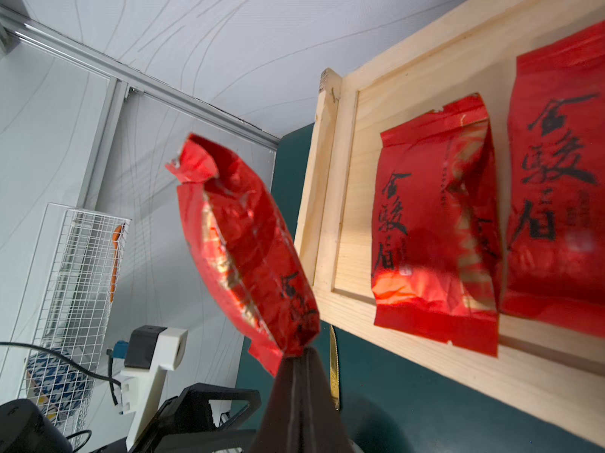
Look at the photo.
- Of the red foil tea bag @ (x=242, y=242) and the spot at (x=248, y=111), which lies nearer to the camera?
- the red foil tea bag @ (x=242, y=242)
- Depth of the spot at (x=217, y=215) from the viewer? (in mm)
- 71 mm
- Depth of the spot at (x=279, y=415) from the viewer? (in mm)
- 65 mm
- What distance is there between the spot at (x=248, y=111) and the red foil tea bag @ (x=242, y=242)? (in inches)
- 24.5 in
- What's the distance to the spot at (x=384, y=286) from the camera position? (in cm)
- 12.8 cm
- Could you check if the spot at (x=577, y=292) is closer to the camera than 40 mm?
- no
